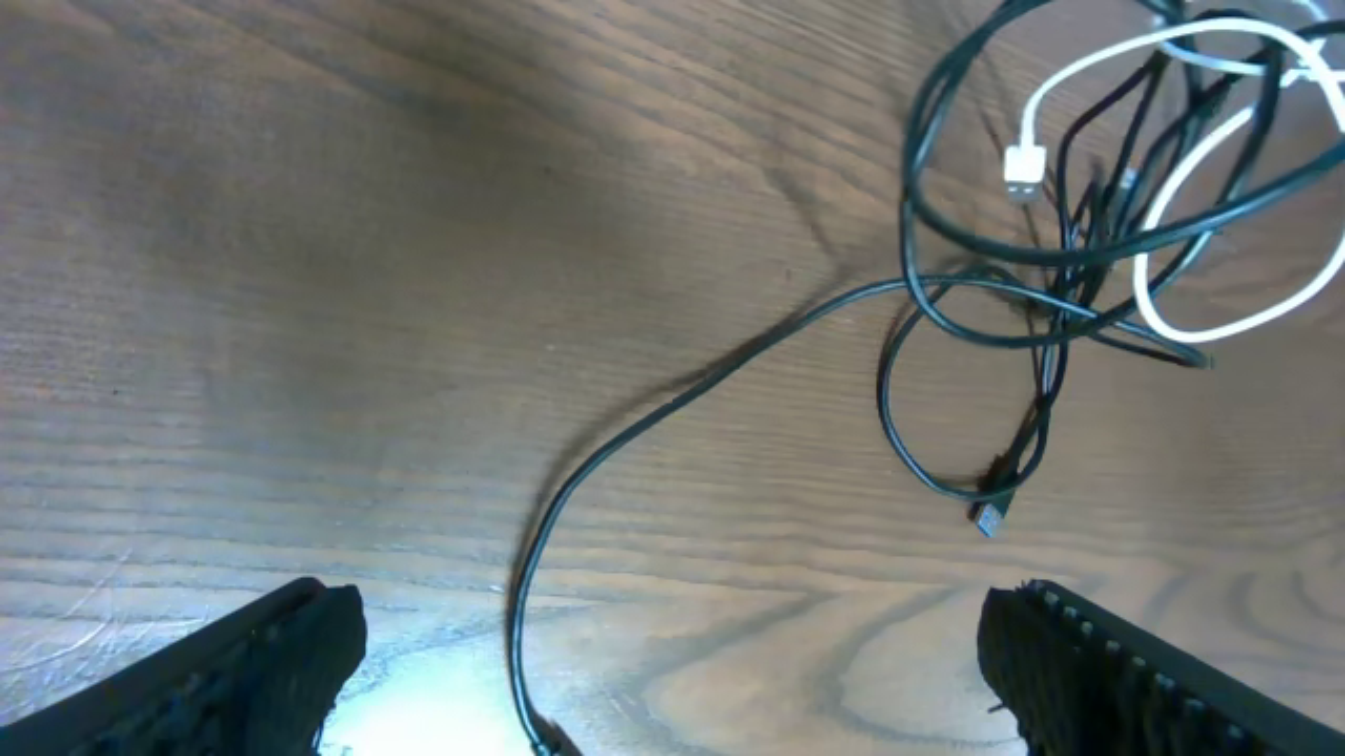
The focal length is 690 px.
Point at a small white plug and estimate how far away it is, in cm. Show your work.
Position in the image: (1024, 156)
Endpoints: (1024, 145), (1024, 200)
Apparent size = 200 − 145 = 55 px
Physical size ≈ 3.0 cm
Distance from the camera = focal length × physical size / apparent size = 690 × 3.0 / 55 = 37.6 cm
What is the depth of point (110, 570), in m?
0.203
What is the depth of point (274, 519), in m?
0.222
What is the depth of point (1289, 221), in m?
0.515
